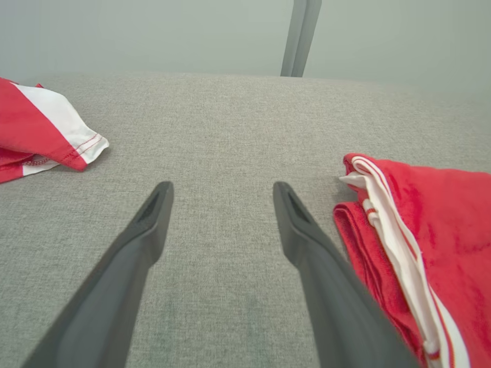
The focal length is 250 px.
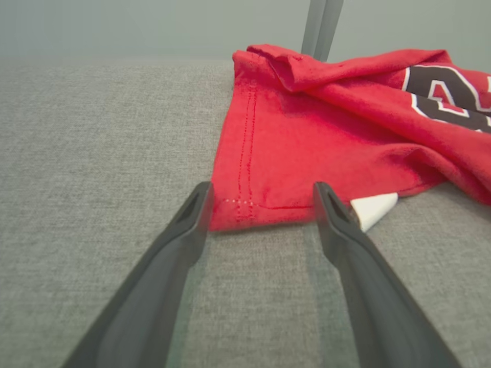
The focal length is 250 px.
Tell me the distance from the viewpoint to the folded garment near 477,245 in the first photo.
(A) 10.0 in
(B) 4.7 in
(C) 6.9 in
C
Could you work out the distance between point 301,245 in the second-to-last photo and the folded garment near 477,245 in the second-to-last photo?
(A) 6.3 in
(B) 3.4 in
A
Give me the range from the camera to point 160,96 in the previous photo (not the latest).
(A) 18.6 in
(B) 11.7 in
B
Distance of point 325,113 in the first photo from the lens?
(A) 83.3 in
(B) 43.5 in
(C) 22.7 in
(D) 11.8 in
D
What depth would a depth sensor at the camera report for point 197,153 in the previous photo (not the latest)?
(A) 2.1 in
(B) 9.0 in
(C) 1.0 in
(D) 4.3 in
B
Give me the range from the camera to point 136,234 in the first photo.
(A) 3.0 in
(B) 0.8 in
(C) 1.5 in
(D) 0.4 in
A
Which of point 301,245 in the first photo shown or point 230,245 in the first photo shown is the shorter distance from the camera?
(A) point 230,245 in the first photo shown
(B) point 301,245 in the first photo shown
B
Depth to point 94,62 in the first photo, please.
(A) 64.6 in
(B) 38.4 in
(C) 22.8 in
C
